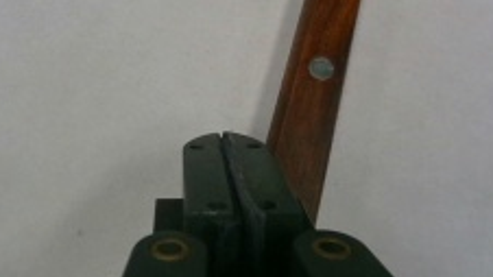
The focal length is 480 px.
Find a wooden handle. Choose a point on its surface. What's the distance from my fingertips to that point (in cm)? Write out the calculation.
Where the fingertips would meet: at (223, 171), depth ≈ 11.4 cm
Wooden handle: at (315, 83), depth ≈ 11.1 cm
Forward = object depth - fingertip depth = 11.1 - 11.4 = -0.3 cm
Right of the fingertips ≈ 2.1 cm
Down from the fingertips ≈ -2.1 cm
Distance = √(forward² + right² + down²) = √((-0.3)² + 2.1² + (-2.1)²) = 3.0 cm
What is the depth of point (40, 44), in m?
0.127
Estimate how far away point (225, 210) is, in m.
0.075
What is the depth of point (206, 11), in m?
0.130
